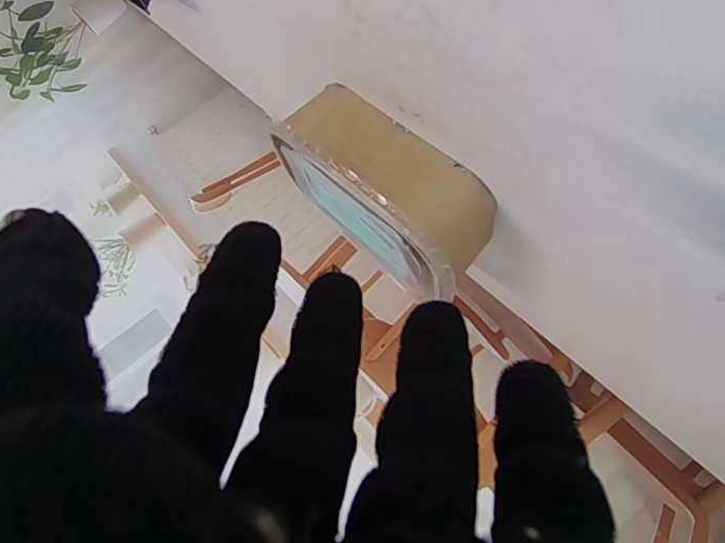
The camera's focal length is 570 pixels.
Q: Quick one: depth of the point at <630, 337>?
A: 35.6 centimeters or so.
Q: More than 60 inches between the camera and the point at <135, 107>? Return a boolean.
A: False
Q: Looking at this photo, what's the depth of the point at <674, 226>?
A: Approximately 25.1 centimeters.
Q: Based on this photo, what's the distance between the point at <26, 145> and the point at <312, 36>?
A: Somewhere around 54.1 centimeters.
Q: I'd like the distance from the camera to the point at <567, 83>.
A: It's 22.5 centimeters away.
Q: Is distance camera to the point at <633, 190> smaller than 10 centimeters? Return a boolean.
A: False
